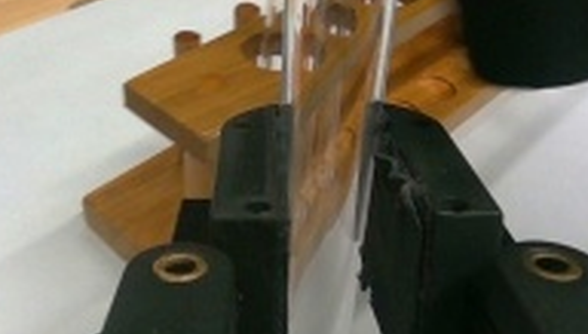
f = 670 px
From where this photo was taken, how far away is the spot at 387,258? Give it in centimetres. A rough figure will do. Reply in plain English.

From where the picture was taken, the spot at 387,258 is about 9 cm away.

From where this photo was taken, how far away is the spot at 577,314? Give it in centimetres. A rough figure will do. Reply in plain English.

From where the picture was taken, the spot at 577,314 is about 7 cm away.

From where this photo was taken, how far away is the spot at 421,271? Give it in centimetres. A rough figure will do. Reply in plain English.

From where the picture was taken, the spot at 421,271 is about 8 cm away.

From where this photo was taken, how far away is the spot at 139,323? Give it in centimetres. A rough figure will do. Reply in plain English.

From where the picture was taken, the spot at 139,323 is about 6 cm away.

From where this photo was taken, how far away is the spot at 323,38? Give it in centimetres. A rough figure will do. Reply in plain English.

From where the picture was taken, the spot at 323,38 is about 7 cm away.

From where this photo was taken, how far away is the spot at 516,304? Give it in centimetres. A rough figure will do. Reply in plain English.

From where the picture was taken, the spot at 516,304 is about 7 cm away.

